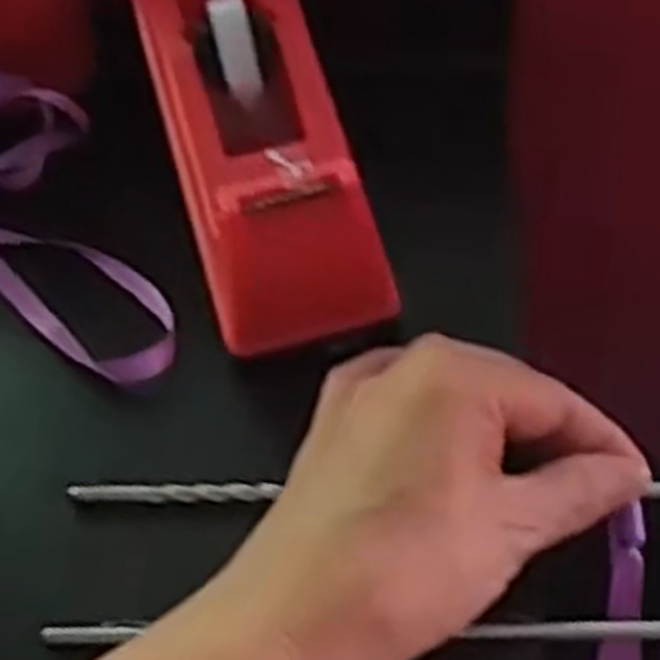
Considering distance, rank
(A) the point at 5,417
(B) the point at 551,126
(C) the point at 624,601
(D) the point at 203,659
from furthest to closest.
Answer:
(B) the point at 551,126
(A) the point at 5,417
(C) the point at 624,601
(D) the point at 203,659

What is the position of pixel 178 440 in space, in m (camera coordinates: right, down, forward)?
(-0.060, 0.044, 0.472)

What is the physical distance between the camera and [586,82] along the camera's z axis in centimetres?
57.5

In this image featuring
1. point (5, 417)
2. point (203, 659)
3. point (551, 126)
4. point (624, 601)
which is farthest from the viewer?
point (551, 126)

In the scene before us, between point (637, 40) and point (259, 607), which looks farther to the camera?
point (637, 40)

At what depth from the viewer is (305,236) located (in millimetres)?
376

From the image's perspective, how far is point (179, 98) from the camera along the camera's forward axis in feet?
1.368

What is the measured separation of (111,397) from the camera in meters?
0.436

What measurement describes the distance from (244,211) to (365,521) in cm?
11.5

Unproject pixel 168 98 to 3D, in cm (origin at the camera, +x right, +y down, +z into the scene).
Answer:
(-5.7, -8.1, 42.6)

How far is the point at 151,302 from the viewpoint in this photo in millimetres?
448

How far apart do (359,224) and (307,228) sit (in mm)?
17

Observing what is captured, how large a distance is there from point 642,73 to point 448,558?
0.351 meters

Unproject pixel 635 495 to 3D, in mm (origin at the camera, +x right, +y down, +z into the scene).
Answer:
(90, 48, 343)

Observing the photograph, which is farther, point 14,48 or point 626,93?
point 626,93

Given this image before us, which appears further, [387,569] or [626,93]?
[626,93]

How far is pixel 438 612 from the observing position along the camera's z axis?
0.298m

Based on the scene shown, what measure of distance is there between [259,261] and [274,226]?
1.2cm

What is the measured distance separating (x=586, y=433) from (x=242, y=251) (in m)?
0.120

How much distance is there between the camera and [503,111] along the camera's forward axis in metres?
0.571

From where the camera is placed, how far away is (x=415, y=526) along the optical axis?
0.297m

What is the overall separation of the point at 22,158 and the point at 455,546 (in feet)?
0.922

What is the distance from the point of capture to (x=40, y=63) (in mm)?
502
